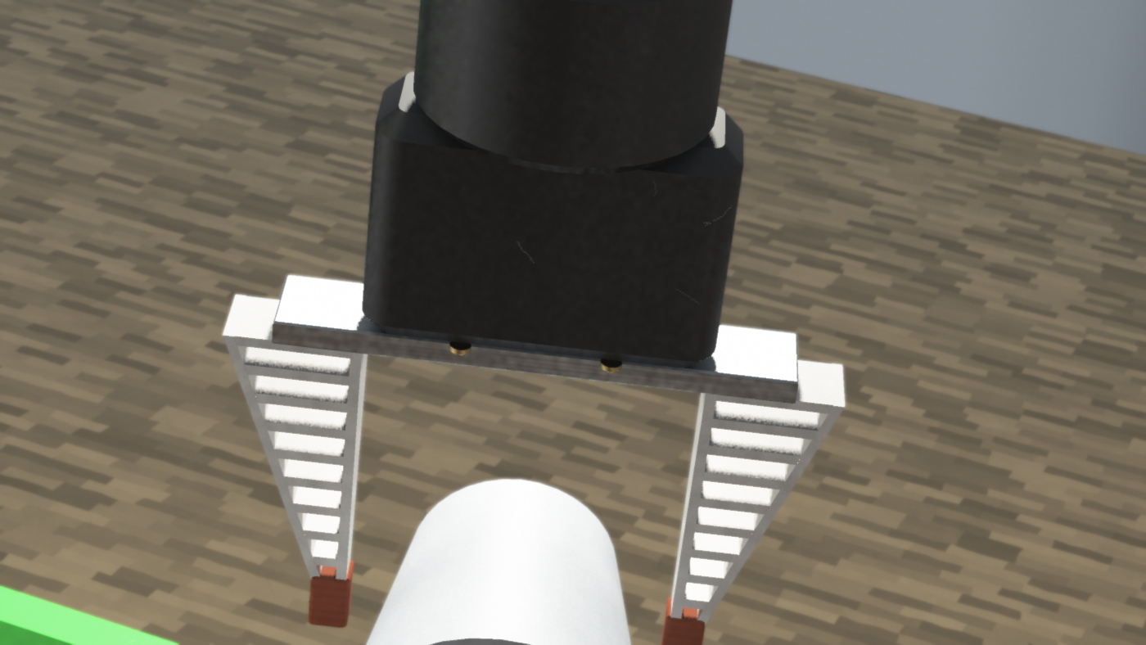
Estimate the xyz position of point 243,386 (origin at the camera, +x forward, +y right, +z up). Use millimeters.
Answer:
(634, -75, -15)

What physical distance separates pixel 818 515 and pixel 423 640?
2908mm

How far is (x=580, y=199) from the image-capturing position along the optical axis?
597 mm

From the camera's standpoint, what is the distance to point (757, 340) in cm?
63.7

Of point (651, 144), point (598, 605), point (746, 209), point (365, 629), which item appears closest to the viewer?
point (651, 144)

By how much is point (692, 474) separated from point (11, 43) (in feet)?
13.895

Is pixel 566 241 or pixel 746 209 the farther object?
pixel 746 209

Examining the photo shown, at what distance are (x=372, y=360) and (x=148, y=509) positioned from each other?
0.536 m

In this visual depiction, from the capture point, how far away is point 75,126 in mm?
4420

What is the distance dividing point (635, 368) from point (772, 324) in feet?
11.248

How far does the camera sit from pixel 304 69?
4.794 meters

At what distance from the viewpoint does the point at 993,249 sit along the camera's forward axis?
4417mm

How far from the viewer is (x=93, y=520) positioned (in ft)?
10.746

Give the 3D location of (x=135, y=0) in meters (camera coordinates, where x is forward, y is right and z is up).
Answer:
(5.019, -0.791, 0.582)

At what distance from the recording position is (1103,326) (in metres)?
4.185

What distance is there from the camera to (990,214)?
455.8 centimetres

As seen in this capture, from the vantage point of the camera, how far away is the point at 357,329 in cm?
62.3

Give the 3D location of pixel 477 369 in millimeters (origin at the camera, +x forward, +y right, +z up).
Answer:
(3781, -130, -64)

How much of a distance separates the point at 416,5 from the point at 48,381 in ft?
5.823

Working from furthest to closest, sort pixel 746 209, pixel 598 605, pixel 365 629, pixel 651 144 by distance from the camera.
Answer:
pixel 746 209 → pixel 365 629 → pixel 598 605 → pixel 651 144

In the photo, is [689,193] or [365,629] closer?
[689,193]

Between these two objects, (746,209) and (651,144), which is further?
(746,209)

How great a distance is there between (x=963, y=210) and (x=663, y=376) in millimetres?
3987
